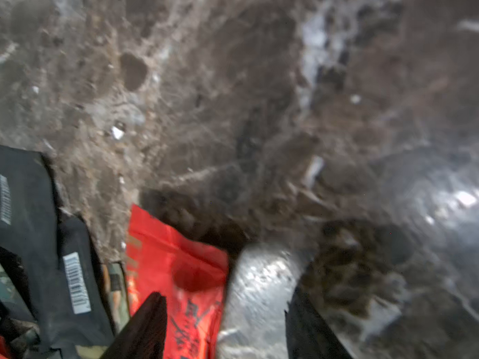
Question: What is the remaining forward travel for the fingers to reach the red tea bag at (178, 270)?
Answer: 0.011 m or so.

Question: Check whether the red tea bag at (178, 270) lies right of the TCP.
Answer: No

